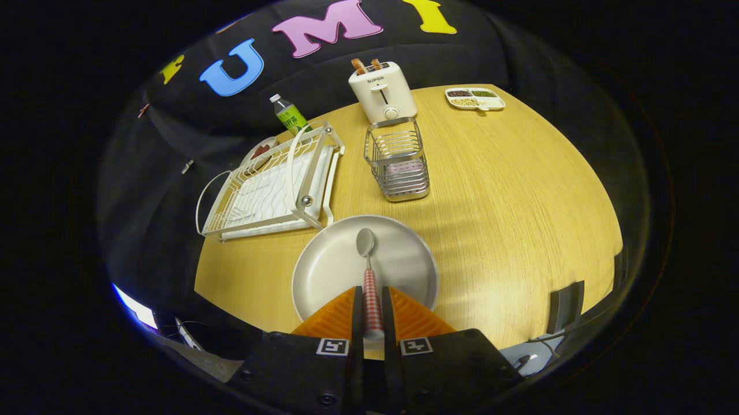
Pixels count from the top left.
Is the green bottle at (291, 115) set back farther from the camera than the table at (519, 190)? yes
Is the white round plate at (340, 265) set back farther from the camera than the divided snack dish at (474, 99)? no
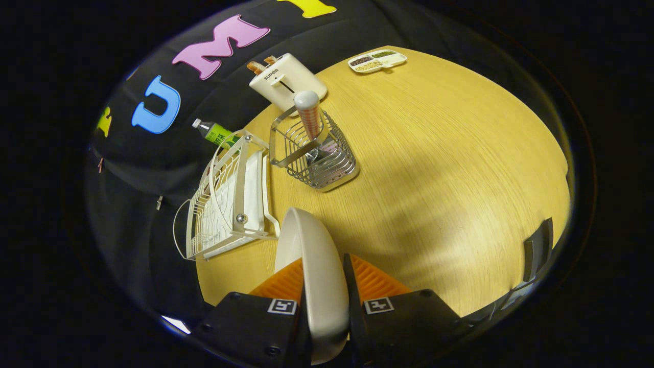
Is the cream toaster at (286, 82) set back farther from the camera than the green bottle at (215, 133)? no
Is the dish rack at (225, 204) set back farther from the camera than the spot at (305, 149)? yes
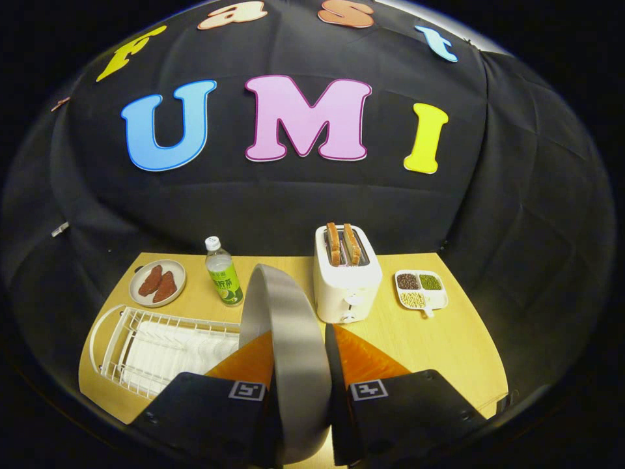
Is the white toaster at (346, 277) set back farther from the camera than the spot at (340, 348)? yes
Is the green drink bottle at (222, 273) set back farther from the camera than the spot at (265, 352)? yes
